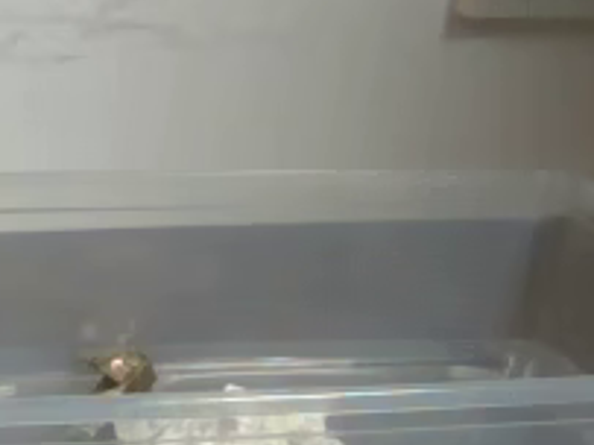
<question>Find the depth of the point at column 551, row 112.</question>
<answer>71.7 cm.</answer>
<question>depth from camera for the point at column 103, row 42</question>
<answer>58.7 cm.</answer>
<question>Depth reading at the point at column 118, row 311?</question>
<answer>44.7 cm.</answer>
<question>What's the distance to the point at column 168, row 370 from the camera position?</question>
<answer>46.4 cm.</answer>
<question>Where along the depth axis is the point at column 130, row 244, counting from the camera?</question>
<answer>43.5 cm.</answer>
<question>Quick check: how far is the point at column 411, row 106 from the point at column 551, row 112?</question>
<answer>10.6 cm.</answer>
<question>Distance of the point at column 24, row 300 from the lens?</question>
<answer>42.7 cm.</answer>
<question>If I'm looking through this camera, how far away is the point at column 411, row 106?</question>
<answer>67.7 cm.</answer>
